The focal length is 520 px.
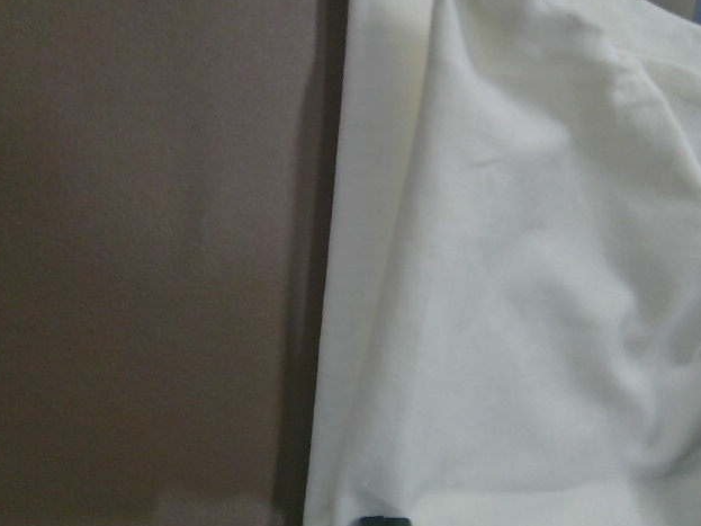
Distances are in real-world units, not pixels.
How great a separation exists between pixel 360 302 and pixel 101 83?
91 millimetres

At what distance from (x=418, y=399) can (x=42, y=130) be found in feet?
0.395

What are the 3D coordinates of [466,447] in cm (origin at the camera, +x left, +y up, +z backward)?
(-3.8, -6.0, -17.1)

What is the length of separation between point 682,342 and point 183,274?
0.192 meters

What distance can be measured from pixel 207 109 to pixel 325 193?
4.1 centimetres

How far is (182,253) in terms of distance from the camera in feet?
0.463

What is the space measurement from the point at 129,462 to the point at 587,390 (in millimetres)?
155

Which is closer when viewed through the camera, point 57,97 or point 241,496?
point 57,97

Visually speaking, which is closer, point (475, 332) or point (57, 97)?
point (57, 97)

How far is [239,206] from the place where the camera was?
147mm

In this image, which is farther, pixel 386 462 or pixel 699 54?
pixel 699 54

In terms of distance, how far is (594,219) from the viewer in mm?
193

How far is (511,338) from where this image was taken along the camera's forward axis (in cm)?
17.7

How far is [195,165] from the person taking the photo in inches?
5.58

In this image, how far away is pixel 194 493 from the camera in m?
0.145

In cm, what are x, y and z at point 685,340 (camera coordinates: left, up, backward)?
(-13.4, -3.1, -20.9)

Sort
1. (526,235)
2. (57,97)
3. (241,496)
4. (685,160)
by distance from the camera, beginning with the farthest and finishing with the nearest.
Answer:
(685,160), (526,235), (241,496), (57,97)

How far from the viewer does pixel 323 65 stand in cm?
15.6

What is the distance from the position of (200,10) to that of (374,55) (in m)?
0.051

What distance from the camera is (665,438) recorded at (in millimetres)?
211

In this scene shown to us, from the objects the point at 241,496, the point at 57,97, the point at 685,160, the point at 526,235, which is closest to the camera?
the point at 57,97

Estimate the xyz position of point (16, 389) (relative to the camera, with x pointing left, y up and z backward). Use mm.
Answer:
(81, -31, -126)

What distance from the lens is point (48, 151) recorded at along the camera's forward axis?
0.127 m
